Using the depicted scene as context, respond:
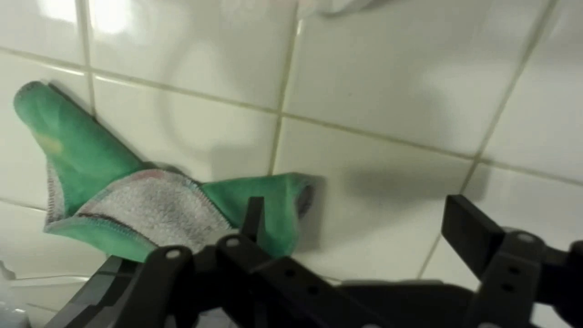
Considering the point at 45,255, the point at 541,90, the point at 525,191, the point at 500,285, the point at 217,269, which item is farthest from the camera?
the point at 45,255

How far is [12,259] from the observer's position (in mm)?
278

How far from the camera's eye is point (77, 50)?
0.188 metres

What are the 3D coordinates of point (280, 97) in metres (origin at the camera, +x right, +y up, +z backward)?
(-0.007, 0.038, -0.184)

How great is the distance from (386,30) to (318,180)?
0.091 m

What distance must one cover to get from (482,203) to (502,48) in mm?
88

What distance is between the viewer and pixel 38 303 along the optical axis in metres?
0.300

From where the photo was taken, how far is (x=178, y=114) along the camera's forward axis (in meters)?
0.197

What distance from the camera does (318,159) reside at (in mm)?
198

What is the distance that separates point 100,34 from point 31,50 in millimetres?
46

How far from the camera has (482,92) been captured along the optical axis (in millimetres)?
169

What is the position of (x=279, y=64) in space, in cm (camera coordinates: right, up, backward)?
(-0.8, 5.4, -17.7)

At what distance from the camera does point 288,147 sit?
0.646ft

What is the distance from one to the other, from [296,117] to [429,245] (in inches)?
4.68

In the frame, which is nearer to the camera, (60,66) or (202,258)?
(202,258)

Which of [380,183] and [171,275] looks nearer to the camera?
[171,275]

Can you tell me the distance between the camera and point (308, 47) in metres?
0.171

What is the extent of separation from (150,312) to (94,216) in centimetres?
14.5

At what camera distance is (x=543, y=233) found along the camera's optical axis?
0.656ft

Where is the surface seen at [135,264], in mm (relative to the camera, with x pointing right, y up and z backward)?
(-103, -64, -218)

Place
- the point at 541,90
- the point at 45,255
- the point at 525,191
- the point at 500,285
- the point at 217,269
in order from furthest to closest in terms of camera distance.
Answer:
1. the point at 45,255
2. the point at 525,191
3. the point at 541,90
4. the point at 217,269
5. the point at 500,285

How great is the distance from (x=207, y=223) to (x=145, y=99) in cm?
8.2
